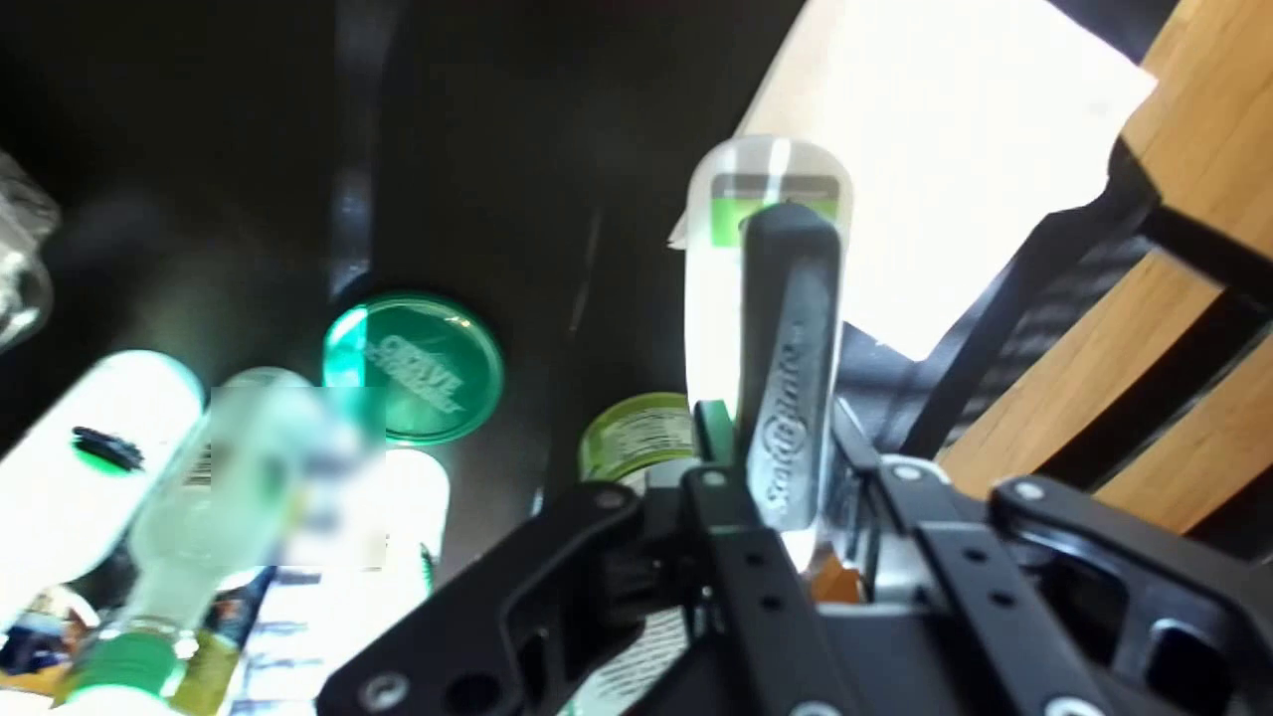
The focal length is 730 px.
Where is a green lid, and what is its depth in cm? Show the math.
Position in the image: (409, 344)
Edge pixels: (350, 309), (483, 421)
Size in the image = √((483 - 350)² + (421 - 309)²) = 174 px
Real size ≈ 8.7 cm
Depth = focal length · real size / size in the image = 730 · 8.7 / 174 = 36.5 cm
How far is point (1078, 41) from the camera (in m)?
0.320
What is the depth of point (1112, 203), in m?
0.700
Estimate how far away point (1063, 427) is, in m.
1.500
